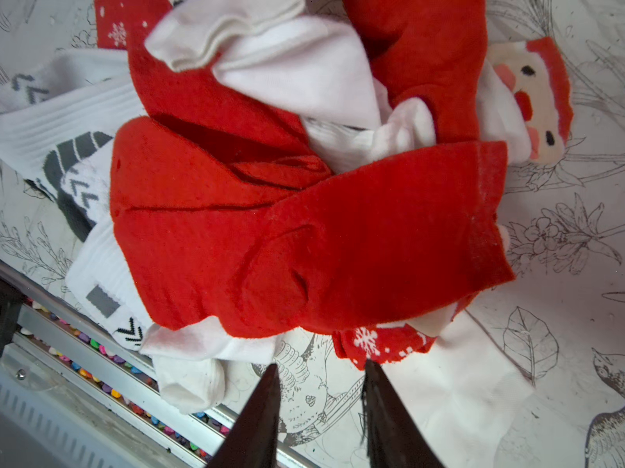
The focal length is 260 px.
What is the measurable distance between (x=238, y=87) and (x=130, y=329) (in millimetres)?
190

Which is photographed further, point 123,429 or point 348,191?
point 123,429

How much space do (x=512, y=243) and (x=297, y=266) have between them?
5.88 inches

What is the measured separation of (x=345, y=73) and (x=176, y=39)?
76 millimetres

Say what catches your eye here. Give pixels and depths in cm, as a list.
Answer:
- big plain red sock (318, 242): 12.2 cm

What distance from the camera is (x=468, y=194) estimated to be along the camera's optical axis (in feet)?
0.41

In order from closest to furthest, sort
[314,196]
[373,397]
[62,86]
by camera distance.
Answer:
[373,397] → [314,196] → [62,86]

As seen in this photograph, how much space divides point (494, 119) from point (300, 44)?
112 millimetres

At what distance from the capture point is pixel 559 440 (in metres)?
0.17

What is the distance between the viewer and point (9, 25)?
0.26 metres

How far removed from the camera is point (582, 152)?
0.16 meters

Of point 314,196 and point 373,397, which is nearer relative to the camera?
point 373,397

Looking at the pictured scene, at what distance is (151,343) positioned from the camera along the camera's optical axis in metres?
0.18

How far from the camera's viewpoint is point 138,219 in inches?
6.25

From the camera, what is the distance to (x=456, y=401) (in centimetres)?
18.0

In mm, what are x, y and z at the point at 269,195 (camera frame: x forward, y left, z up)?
(122, 19, 17)

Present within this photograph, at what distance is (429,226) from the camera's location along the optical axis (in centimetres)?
12.8

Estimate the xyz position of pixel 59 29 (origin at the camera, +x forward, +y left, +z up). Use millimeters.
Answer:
(245, 231, 175)
